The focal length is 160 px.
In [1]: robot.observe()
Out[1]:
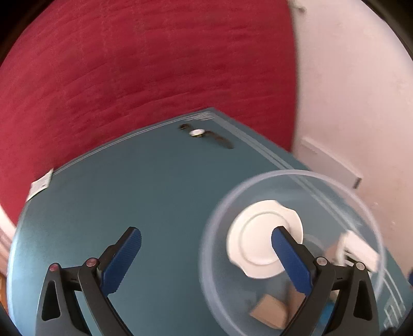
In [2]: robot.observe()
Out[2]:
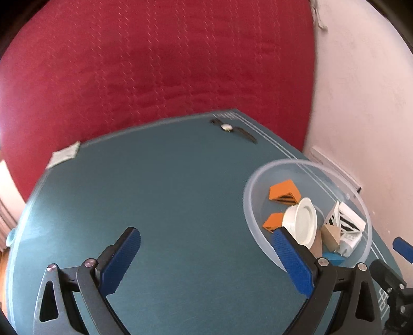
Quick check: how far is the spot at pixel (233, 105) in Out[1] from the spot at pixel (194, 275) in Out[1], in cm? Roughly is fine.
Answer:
58
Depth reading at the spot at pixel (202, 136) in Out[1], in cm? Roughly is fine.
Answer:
37
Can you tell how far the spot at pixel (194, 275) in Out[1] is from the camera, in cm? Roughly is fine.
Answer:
15
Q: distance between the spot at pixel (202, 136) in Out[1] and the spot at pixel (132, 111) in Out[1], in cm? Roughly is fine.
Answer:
26
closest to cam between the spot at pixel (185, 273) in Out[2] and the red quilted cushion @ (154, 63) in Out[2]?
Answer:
spot at pixel (185, 273) in Out[2]
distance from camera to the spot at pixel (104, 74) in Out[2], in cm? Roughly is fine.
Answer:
40
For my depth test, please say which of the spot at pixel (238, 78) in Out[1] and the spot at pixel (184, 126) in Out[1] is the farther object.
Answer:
spot at pixel (238, 78) in Out[1]
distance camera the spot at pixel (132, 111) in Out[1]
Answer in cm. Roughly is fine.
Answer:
43
